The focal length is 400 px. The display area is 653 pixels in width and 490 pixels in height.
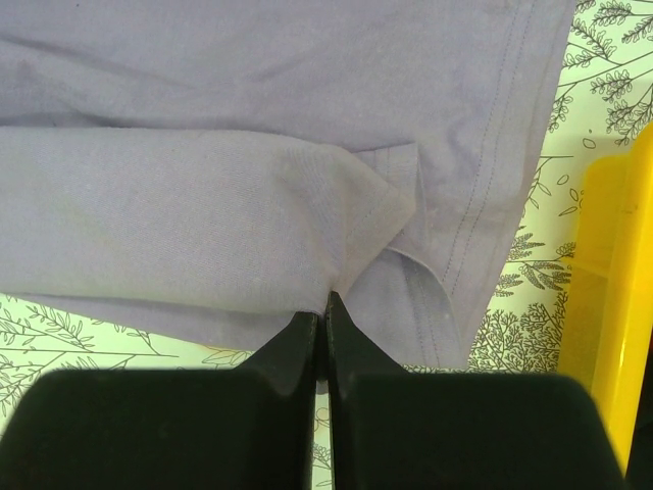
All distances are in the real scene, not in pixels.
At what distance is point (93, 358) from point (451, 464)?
242mm

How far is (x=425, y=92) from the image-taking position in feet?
0.616

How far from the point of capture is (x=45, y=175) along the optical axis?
7.18 inches

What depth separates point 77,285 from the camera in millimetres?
194

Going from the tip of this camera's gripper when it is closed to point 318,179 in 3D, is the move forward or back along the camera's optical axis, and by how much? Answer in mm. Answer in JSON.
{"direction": "forward", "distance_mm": 20}

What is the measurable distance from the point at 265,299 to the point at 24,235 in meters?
0.126

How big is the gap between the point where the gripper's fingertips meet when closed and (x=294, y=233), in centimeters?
3.2

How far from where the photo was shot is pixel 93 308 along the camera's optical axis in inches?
8.24

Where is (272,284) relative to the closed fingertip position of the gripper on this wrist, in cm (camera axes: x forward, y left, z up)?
(1.3, 2.0, 0.5)

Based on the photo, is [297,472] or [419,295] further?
[419,295]

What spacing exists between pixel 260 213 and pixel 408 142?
7.9 cm

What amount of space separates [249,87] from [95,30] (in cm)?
8.0

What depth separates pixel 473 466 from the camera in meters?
0.029

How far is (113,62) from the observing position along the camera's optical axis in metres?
0.191

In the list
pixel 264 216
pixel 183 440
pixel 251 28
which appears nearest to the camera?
pixel 183 440

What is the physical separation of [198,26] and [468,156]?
0.467ft

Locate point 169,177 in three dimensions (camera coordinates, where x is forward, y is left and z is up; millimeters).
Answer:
(175, 69, 32)

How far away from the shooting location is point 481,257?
19.7 centimetres

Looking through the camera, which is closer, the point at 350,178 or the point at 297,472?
the point at 297,472

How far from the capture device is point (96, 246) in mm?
185

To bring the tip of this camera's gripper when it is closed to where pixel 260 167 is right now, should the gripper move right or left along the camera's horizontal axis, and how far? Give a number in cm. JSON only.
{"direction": "left", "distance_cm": 2.7}

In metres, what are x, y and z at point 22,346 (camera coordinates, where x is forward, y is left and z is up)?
(0.222, 0.171, -0.054)

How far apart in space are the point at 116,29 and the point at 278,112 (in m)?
0.088

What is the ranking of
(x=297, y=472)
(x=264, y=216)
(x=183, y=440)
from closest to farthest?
1. (x=183, y=440)
2. (x=297, y=472)
3. (x=264, y=216)

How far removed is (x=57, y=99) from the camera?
19.3 centimetres

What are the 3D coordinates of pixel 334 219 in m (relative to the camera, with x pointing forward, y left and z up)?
(0.168, -0.003, 0.012)
